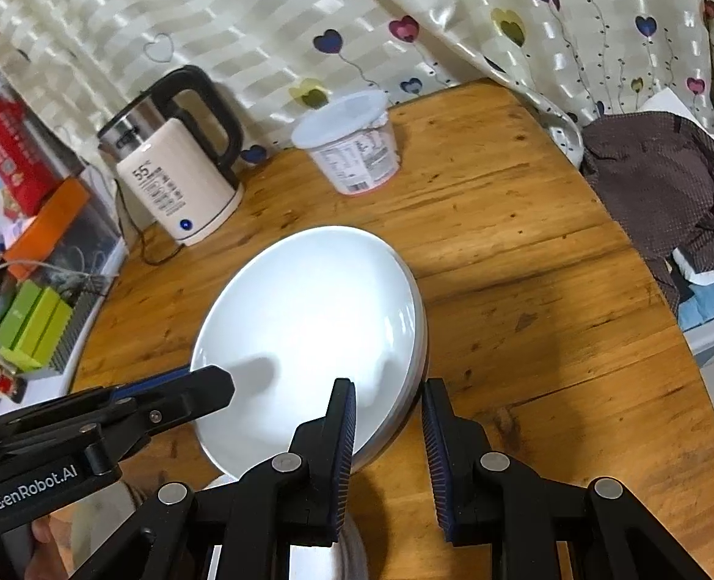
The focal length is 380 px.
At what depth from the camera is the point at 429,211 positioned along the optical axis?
35.7 centimetres

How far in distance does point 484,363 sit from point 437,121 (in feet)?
1.205

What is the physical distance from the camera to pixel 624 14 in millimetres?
415

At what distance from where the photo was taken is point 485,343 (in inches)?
9.70

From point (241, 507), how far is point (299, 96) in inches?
24.99

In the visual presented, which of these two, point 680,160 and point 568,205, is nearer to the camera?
point 568,205

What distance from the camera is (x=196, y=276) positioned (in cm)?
48.0

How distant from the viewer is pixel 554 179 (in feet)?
1.021

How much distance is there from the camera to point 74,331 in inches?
23.20

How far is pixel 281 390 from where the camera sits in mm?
175

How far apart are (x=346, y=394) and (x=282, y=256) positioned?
3.69 inches

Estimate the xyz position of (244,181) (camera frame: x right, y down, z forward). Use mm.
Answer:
(-197, -187, 613)

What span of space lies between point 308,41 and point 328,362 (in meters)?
0.560

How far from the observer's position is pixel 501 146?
0.378 m

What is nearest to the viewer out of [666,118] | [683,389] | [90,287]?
[683,389]

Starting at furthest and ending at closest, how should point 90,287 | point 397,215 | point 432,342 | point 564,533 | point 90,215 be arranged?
point 90,215 > point 90,287 > point 397,215 > point 432,342 > point 564,533

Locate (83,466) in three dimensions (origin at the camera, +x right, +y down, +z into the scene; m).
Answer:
(-0.080, 0.050, 0.079)

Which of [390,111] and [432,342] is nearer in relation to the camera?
[432,342]

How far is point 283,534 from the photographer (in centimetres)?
6.4

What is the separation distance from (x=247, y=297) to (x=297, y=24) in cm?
53.3

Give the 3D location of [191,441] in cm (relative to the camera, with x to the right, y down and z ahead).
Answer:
(-15.7, 14.0, 30.8)

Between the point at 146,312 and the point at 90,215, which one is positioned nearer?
the point at 146,312

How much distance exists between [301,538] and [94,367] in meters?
0.588
